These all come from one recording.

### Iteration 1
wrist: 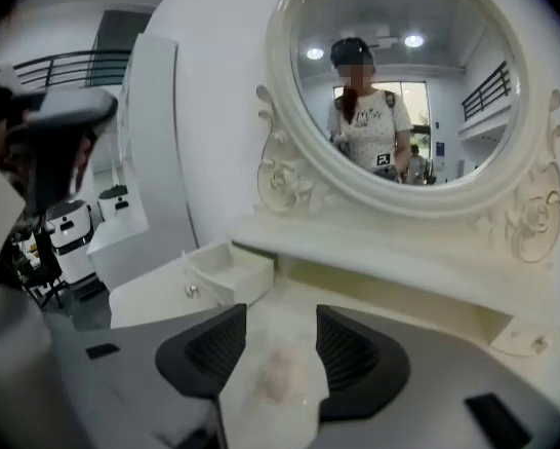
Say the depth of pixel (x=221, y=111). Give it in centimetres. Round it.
45 cm from the camera.
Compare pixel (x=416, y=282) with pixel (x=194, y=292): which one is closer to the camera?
Pixel (x=416, y=282).

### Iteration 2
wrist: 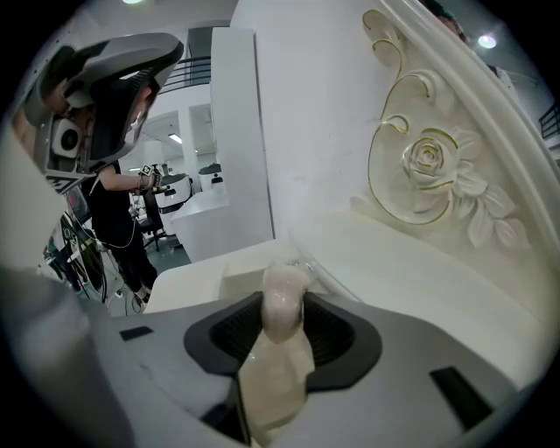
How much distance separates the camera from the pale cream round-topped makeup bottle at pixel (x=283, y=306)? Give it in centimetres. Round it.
The camera is 9 cm from the pale cream round-topped makeup bottle at pixel (x=283, y=306).
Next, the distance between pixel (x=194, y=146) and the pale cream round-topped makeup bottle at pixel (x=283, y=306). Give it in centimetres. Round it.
About 318 cm apart.
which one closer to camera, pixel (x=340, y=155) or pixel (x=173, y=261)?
Pixel (x=340, y=155) is in front.
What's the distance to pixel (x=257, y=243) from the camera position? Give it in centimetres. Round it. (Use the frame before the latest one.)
It's about 28 cm away.
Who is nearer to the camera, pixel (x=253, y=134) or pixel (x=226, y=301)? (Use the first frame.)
I'd say pixel (x=226, y=301).
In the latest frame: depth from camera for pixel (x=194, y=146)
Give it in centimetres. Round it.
Somewhere near 215 cm.
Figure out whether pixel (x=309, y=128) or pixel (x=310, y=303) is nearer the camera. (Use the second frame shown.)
Pixel (x=310, y=303) is closest.
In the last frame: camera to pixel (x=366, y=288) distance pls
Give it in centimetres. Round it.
Somewhere near 9 cm.
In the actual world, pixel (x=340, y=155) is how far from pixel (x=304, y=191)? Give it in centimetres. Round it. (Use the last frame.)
Around 20 cm.
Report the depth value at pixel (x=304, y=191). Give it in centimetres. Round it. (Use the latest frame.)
The camera is 44 cm from pixel (x=304, y=191).
